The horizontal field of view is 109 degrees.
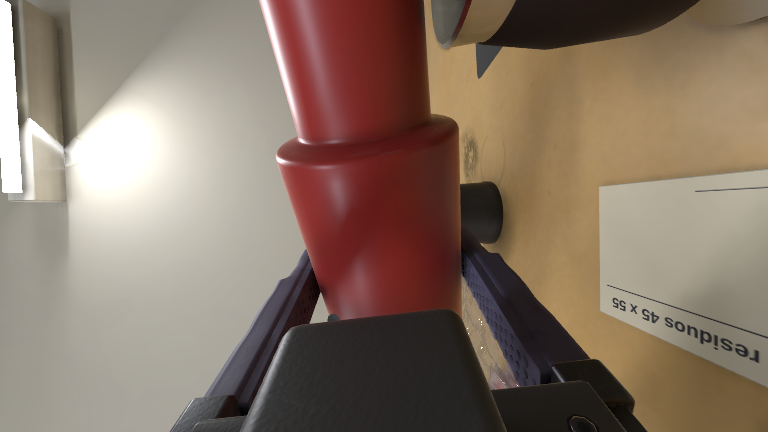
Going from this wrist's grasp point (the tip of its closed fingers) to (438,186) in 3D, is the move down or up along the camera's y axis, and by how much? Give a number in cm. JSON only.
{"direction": "up", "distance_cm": 2.9}

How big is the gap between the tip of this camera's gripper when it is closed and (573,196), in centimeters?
13.4

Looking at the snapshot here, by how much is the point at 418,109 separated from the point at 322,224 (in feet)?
0.173

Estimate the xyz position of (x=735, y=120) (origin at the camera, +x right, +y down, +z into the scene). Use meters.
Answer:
(0.132, -0.036, 0.104)

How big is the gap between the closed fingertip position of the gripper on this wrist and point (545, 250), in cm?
14.0

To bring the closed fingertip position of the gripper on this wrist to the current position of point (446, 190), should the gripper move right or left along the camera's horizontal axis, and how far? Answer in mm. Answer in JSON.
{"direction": "right", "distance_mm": 21}

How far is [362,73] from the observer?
8.3cm

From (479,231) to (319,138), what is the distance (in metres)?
0.248

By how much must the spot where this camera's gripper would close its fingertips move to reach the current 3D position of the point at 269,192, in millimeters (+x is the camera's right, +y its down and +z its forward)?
(-299, -80, 554)

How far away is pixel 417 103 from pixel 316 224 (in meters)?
0.056

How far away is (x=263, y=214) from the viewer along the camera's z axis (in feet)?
2.371

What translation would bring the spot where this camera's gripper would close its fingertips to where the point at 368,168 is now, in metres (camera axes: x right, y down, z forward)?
(-0.007, -0.034, -0.082)

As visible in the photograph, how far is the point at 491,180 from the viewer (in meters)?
0.325

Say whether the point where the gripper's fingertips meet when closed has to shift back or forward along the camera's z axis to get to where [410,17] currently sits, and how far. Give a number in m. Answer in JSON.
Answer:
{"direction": "back", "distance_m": 0.083}

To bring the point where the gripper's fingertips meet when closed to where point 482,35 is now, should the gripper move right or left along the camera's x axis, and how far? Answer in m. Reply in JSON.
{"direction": "right", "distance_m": 0.030}

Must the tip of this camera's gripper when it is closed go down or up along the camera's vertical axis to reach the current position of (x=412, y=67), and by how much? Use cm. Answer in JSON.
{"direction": "up", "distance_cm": 6.7}

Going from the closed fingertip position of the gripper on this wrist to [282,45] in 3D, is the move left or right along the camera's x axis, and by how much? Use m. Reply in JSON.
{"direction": "left", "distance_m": 0.034}

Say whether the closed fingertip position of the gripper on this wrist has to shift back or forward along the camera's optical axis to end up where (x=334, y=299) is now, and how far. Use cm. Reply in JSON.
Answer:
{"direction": "back", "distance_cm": 4.4}

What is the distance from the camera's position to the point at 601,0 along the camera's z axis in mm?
75

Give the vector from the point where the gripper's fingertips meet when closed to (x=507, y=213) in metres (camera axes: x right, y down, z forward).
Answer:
(0.126, -0.022, 0.120)
